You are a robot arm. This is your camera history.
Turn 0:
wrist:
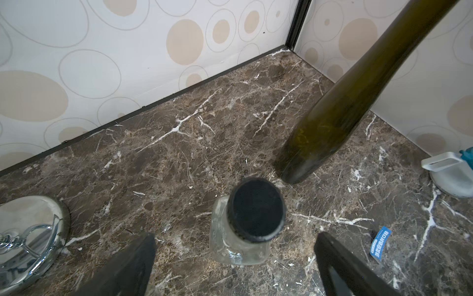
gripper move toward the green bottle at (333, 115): 12.5 cm right; 2.7 cm up; 14.2 cm forward
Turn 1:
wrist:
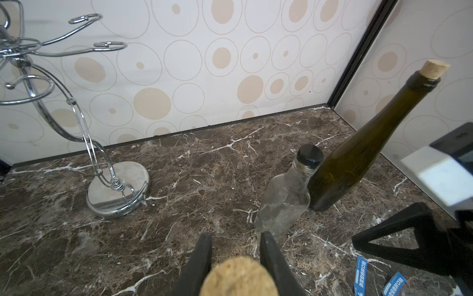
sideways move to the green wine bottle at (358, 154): 22.2 cm right
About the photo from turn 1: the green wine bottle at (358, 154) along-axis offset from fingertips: 19.6 cm
